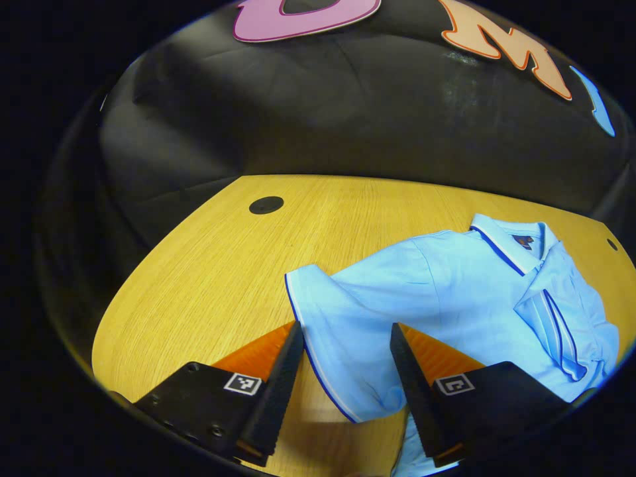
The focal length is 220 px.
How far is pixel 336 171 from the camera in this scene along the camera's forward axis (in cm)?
37.7

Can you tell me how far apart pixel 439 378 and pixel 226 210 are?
33.1 centimetres

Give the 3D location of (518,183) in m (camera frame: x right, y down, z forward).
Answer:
(0.394, -0.133, 0.268)

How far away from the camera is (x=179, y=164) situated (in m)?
0.382

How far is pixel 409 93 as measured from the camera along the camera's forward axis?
0.233 m

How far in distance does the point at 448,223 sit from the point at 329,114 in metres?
0.267

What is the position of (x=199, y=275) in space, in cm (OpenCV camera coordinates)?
(-12.5, 4.1, 19.3)

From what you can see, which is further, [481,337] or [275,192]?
[275,192]

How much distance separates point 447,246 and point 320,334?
0.166m

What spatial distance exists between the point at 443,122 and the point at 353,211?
0.763ft

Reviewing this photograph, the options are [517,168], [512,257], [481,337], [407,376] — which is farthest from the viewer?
[517,168]

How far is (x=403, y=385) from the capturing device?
0.078 metres

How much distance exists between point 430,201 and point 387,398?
11.90 inches

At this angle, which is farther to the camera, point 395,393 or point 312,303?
point 312,303

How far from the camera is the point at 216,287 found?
17.9 cm

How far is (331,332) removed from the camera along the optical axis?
0.427ft

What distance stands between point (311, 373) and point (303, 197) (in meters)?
0.268

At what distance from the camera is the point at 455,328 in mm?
123

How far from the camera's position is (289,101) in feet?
0.939

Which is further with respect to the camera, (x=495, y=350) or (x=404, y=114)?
(x=404, y=114)

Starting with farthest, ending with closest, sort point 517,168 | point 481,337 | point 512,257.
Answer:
point 517,168
point 512,257
point 481,337

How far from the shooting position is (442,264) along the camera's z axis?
0.586ft

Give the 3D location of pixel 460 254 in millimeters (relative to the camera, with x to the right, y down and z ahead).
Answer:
(149, 19, 186)
